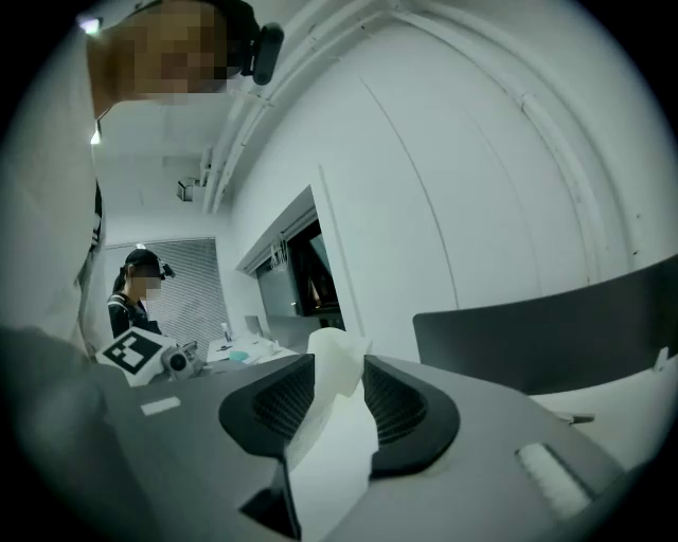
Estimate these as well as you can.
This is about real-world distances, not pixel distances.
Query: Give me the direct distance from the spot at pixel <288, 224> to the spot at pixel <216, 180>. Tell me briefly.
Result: I get 1689 mm.
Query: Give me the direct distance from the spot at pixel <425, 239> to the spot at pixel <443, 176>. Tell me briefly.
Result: I get 269 mm.
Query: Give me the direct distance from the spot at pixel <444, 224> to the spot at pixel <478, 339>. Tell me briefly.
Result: I get 431 mm.
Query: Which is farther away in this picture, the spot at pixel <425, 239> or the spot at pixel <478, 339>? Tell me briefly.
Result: The spot at pixel <425, 239> is the more distant one.
